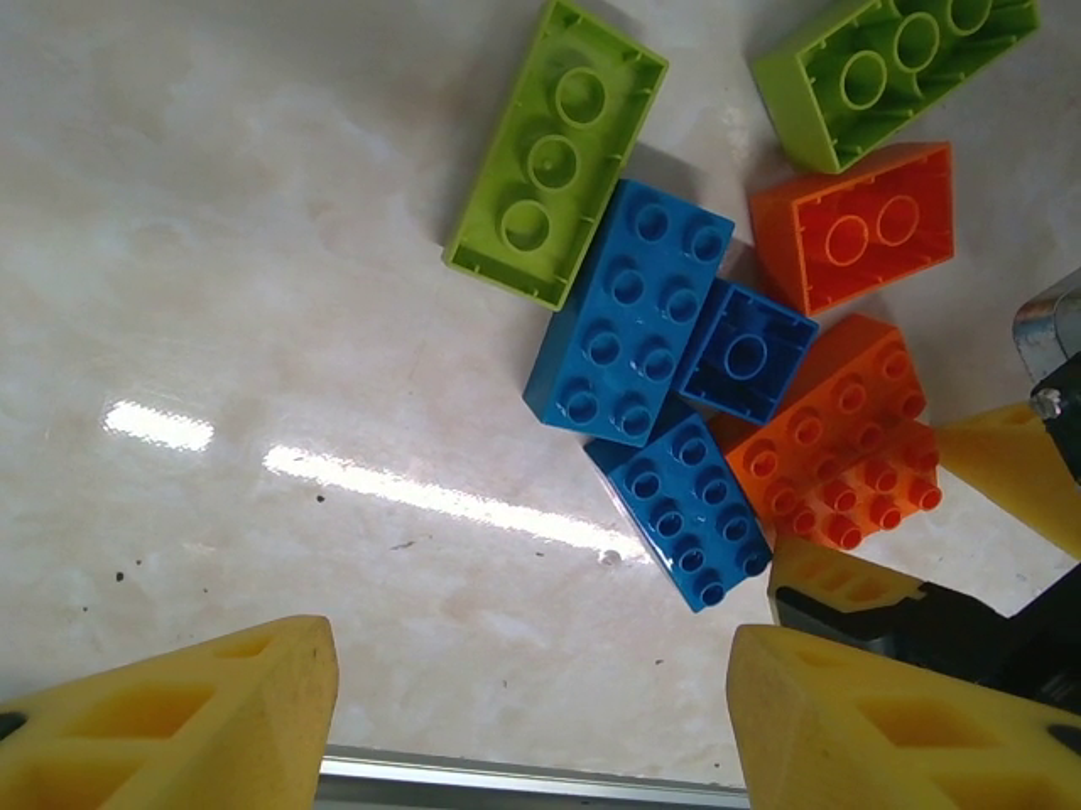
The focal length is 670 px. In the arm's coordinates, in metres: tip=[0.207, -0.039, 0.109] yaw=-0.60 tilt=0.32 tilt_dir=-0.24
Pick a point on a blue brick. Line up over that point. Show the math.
Blue brick: at (613, 346)
Spot straight below the gripper: (427, 417)
Gap right in the image: about 0.044 m
Gap up in the image: about 0.022 m
Image right, in the arm's axes = (cos(yaw), sin(yaw)) = (cos(-0.60), sin(-0.60)) = (0.825, -0.565)
Image up, in the arm's axes = (-sin(yaw), cos(yaw)) = (0.565, 0.825)
Move = gap right * image right + gap up * image up = 0.044 * (0.825, -0.565) + 0.022 * (0.565, 0.825) = (0.049, -0.007) m
Goal = tip + move = (0.207, -0.039) + (0.049, -0.007) = (0.256, -0.046) m
Distance to move = sqrt(0.049^2 + (-0.007)^2) = 0.049 m
Lined up before the move (within 0.02 m)? 0.049 >= 0.02, so no
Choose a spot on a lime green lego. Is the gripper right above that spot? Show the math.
Lime green lego: at (586, 85)
Spot straight below the gripper: (427, 417)
Gap right in the image: about 0.039 m
Gap up in the image: about 0.083 m
Image right, in the arm's axes = (cos(yaw), sin(yaw)) = (cos(-0.60), sin(-0.60)) = (0.825, -0.565)
Image up, in the arm's axes = (-sin(yaw), cos(yaw)) = (0.565, 0.825)
Move = gap right * image right + gap up * image up = 0.039 * (0.825, -0.565) + 0.083 * (0.565, 0.825) = (0.079, 0.046) m
Goal = tip + move = (0.207, -0.039) + (0.079, 0.046) = (0.286, 0.007) m
Distance to move = sqrt(0.079^2 + 0.046^2) = 0.091 m
Lined up (within 0.02 m)? 0.091 >= 0.02, so no
